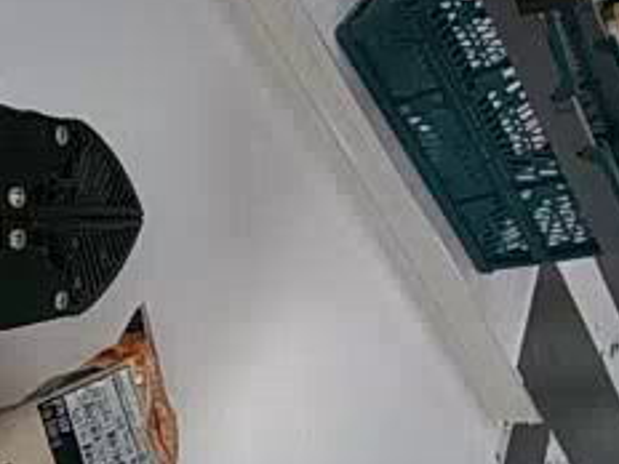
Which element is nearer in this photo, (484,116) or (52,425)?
(52,425)

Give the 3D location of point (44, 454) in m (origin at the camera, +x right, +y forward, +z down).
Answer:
(-0.085, 0.188, 0.071)

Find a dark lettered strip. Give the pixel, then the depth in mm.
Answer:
(68, 462), 193 mm

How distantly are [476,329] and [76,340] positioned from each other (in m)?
0.351

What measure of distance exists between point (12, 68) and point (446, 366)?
1.351 ft

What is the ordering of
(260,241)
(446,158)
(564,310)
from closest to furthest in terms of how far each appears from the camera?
(260,241), (446,158), (564,310)

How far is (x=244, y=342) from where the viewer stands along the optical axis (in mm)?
351

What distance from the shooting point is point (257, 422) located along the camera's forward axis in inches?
13.67

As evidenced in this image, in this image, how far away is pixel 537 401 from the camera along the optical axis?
250.9 centimetres

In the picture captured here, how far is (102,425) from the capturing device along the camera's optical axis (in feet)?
0.667

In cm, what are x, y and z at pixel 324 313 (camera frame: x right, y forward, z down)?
(1.0, 41.0, 5.7)

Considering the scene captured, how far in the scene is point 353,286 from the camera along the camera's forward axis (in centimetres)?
44.0

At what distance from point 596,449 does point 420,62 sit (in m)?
3.098

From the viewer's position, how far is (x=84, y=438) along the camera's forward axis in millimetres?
198

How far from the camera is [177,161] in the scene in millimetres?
337

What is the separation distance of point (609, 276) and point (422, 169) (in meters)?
3.691

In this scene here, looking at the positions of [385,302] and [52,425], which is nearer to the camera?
[52,425]

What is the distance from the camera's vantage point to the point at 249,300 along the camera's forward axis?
0.361 metres
